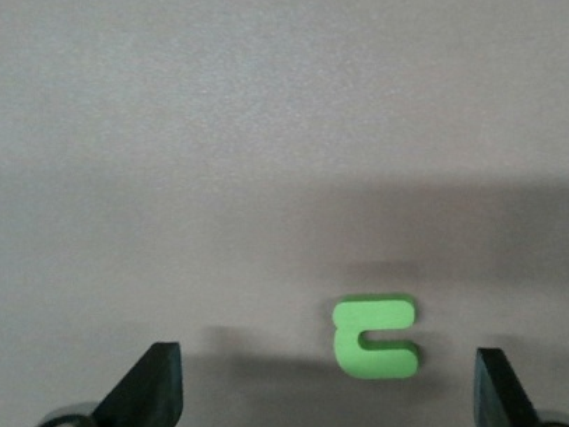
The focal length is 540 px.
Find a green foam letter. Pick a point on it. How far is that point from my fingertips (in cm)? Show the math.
Where the fingertips would meet: at (328, 376), depth ≈ 16.4 cm
Green foam letter: at (368, 360), depth ≈ 15.9 cm
Forward = object depth - fingertip depth = 15.9 - 16.4 = -0.5 cm
Right of the fingertips ≈ 1.2 cm
Down from the fingertips ≈ -0.7 cm
Distance = √(forward² + right² + down²) = √((-0.5)² + 1.2² + (-0.7)²) = 1.5 cm
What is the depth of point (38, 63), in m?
0.172
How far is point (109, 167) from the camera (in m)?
0.171
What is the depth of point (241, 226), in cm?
16.9
